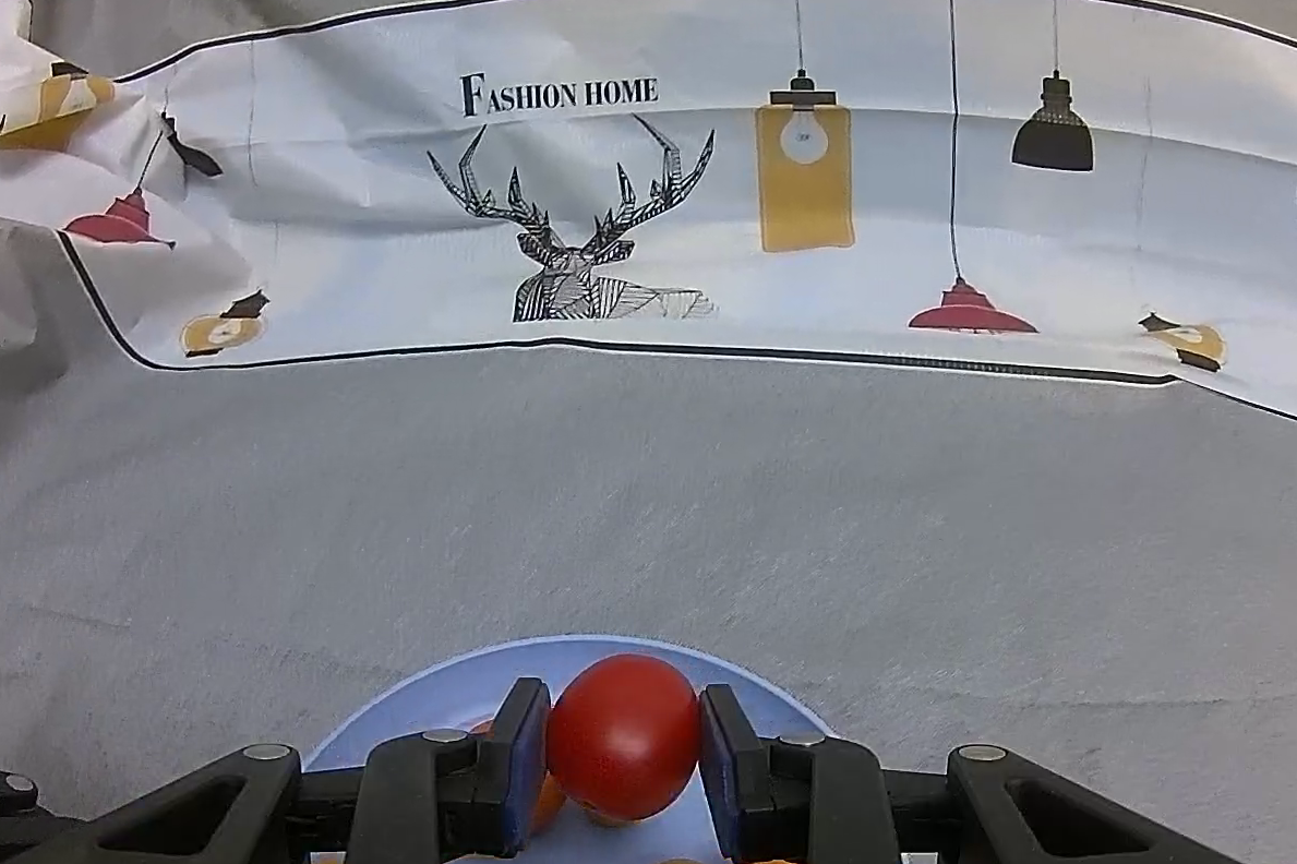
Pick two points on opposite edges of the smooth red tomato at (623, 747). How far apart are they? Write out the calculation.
Physical span ~ 3.1 cm
Opposite edges: (623, 654), (623, 824)
Span in the image = 824 - 654 = 170 px
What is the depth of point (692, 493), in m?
0.366
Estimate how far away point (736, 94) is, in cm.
47.0
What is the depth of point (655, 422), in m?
0.402
